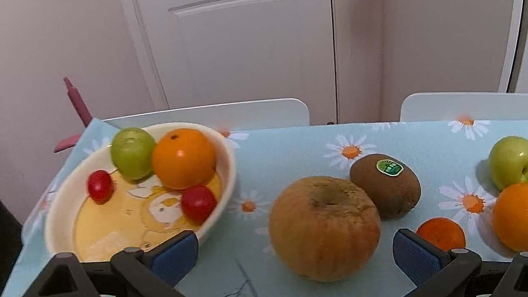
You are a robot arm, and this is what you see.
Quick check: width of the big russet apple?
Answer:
Around 7.0 cm.
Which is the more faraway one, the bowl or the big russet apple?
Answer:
The bowl.
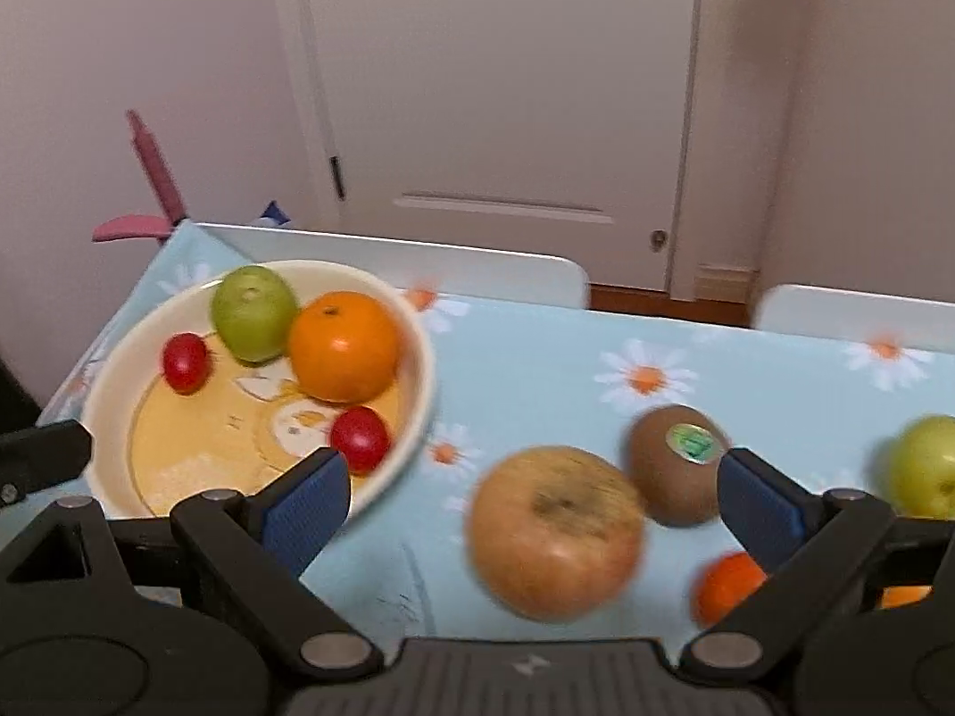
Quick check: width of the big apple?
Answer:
Around 7.0 cm.
